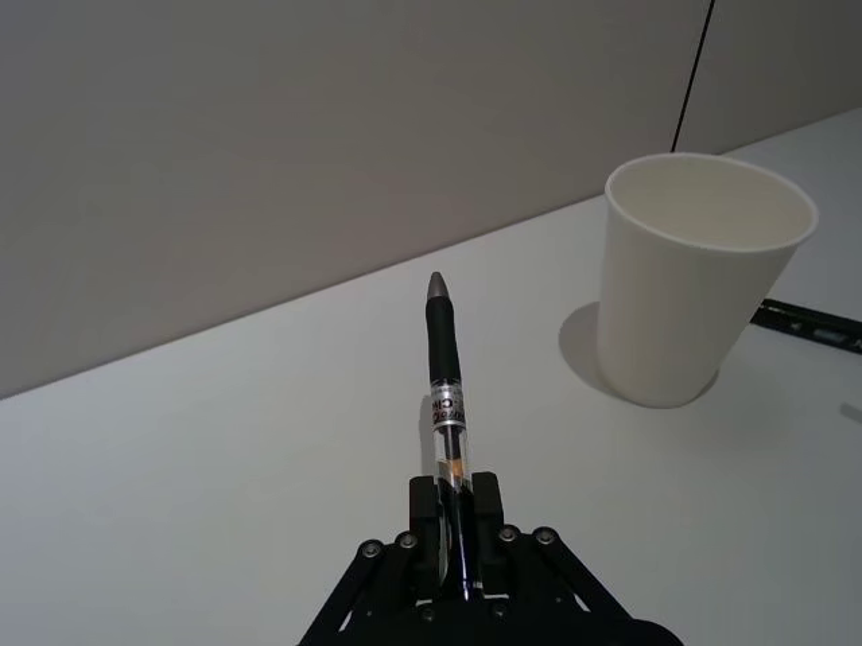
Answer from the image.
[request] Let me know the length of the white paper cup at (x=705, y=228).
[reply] 123 mm
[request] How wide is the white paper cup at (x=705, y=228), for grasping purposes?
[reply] 78 mm
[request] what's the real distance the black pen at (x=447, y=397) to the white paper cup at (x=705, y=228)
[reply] 179 mm
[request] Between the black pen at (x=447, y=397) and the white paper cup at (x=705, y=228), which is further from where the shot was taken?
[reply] the white paper cup
